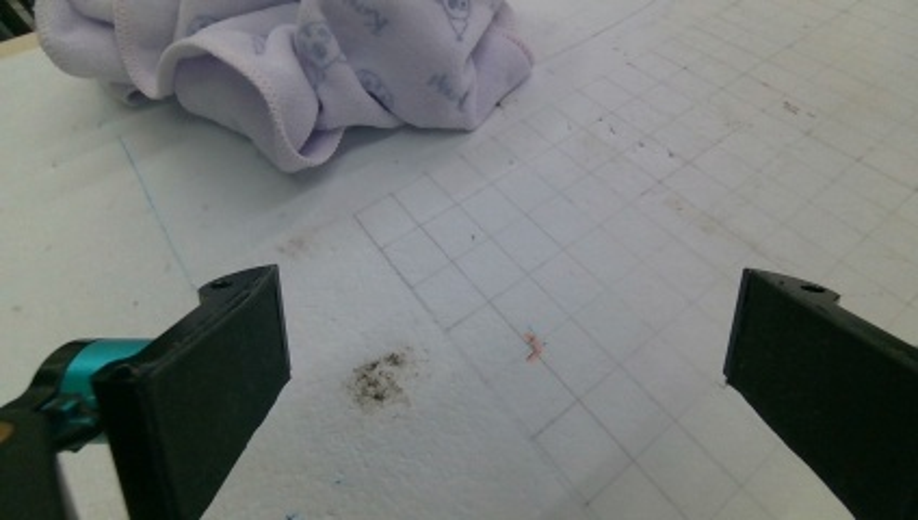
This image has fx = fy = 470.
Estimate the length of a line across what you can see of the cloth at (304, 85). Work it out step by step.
Physical size ≈ 23.3 cm
Endpoints: (111, 85), (516, 85)
Size in the image = 516 − 111 = 405 px
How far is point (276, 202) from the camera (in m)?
0.21
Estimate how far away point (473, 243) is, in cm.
19.6
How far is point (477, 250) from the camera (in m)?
0.19
